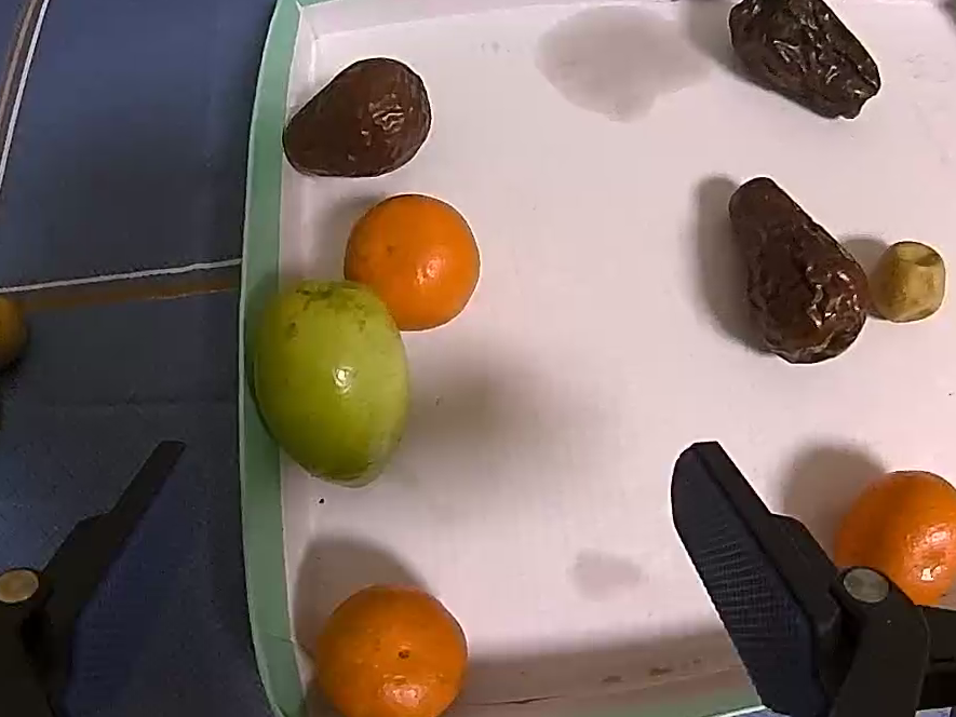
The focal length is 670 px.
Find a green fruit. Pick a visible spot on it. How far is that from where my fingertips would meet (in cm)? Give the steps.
Where the fingertips would meet: pixel (439, 453), depth ≈ 12.9 cm
Green fruit: pixel (326, 346), depth ≈ 14.2 cm
Ahead = object depth − fingertip depth = 14.2 − 12.9 = 1.3 cm
Right of the fingertips ≈ -2.4 cm
Down from the fingertips ≈ -2.0 cm
Distance = √(ahead² + right² + down²) = √(1.3² + (-2.4)² + (-2.0)²) = 3.4 cm
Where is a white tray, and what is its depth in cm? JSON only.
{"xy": [596, 121], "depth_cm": 20.2}
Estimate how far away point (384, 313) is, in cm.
15.2
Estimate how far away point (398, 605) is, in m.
0.135
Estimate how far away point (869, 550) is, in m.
0.124
